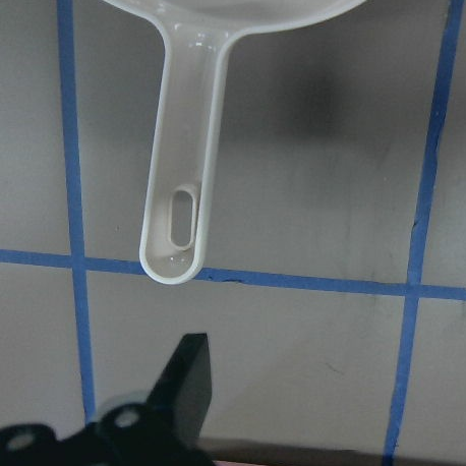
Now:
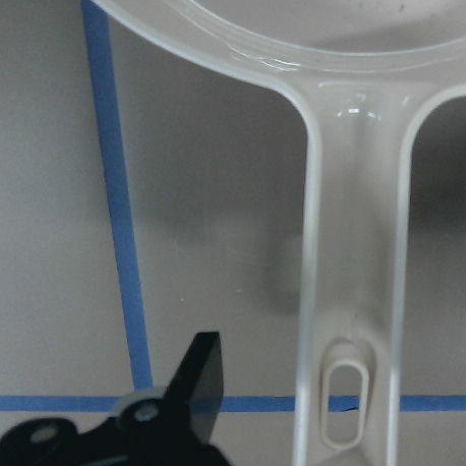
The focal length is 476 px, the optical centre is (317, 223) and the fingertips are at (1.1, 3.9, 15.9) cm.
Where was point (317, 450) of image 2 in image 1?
[162, 247]
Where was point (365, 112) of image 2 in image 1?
[206, 46]
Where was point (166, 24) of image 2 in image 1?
out of view
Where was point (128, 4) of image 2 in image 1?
out of view
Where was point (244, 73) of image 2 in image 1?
[133, 9]
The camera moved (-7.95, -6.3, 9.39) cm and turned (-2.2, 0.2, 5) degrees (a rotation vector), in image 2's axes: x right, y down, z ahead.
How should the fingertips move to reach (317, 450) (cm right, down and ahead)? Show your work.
Match in image 1: (162, 247)
Lens distortion: small
Without the rotation = (162, 247) rotated by (2.2, -0.2, -5) degrees = (162, 242)
Parallax in y = 242 - 450 = -208 px
Pixels from centre = 242 - 223 = 19 px
Depth = (focal length * move down - pixels from centre * move ahead) / parallax = (476 * (-6.3) - 19 * 9.39) / (-208) = (-2998.8 - 178.41) / (-208) = -3177.21 / (-208) = 15.3 cm
Right of the camera = (x - centre x) * depth / focal length = (317 - 317) * 15.3 / 476 = 0.0 cm
Down from the camera = (y - centre y) * depth / focal length = (450 - 223) * 15.3 / 476 = 7.3 cm
From the fingertips = (right, down, depth) - fingertips = (0.0, 7.3, 15.3) - (1.1, 3.9, 15.9) = (-1.1, 3.4, -0.6) cm
Between the fingers? no
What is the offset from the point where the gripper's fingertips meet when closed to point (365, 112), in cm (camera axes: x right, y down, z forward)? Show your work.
Match in image 1: (206, 46)
Lens distortion: small
Without the rotation = (206, 46) rotated by (2.2, -0.2, -5) degrees = (187, 35)
Parallax in x = 187 - 365 = -178 px
Pixels from centre = 187 - 317 = -130 px
Depth = (focal length * move right - pixels from centre * move ahead) / parallax = (476 * (-7.95) - (-130) * 9.39) / (-178) = (-3784.2 - (-1220.7)) / (-178) = -2563.5 / (-178) = 14.4 cm
Right of the camera = (x - centre x) * depth / focal length = (365 - 317) * 14.4 / 476 = 1.5 cm
Down from the camera = (y - centre y) * depth / focal length = (112 - 223) * 14.4 / 476 = -3.4 cm
From the fingertips = (right, down, depth) - fingertips = (1.5, -3.4, 14.4) - (1.1, 3.9, 15.9) = (0.4, -7.3, -1.5) cm
Between the fingers? no
